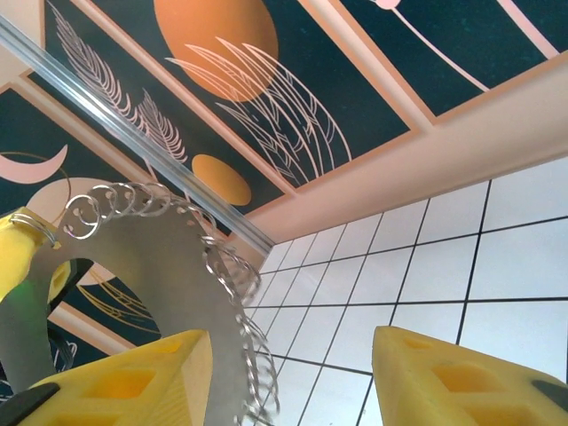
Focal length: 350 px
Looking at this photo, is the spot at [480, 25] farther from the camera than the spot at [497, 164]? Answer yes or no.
no
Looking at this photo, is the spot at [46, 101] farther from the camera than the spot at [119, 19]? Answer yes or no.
yes
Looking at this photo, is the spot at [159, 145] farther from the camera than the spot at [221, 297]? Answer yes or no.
yes
